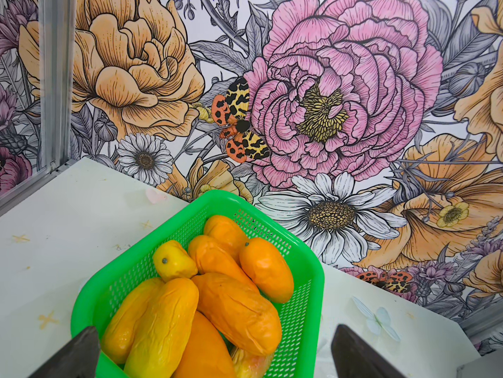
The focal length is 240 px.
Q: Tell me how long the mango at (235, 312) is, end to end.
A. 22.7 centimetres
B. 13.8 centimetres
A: B
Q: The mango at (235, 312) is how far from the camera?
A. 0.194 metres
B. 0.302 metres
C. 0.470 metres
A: B
